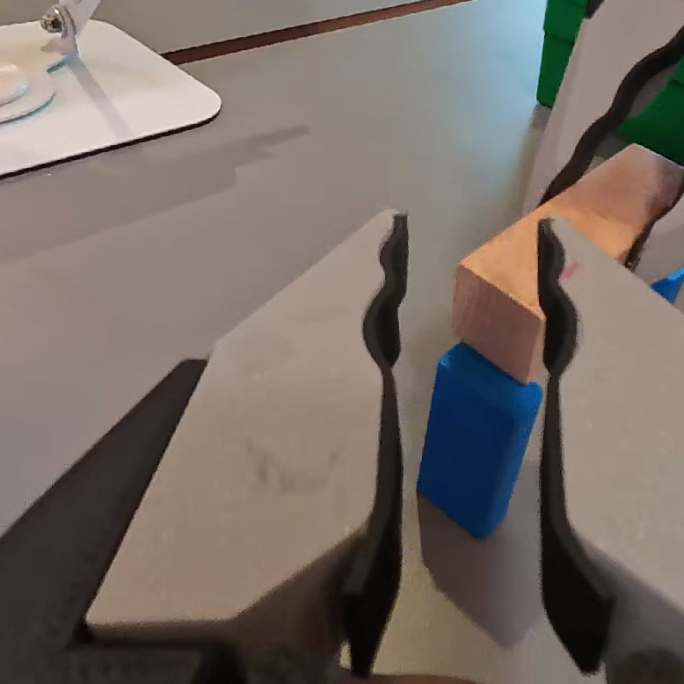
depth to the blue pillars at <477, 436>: 20.4 centimetres
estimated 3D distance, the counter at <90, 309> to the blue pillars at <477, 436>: 17.3 centimetres
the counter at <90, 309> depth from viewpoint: 30.4 centimetres
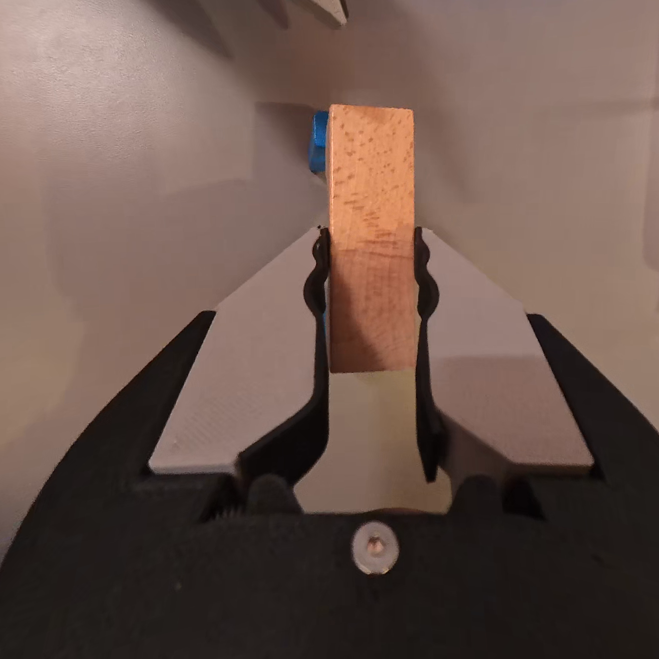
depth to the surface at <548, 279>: 23.9 centimetres
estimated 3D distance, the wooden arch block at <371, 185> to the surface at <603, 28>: 21.9 centimetres
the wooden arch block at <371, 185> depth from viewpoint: 12.9 centimetres
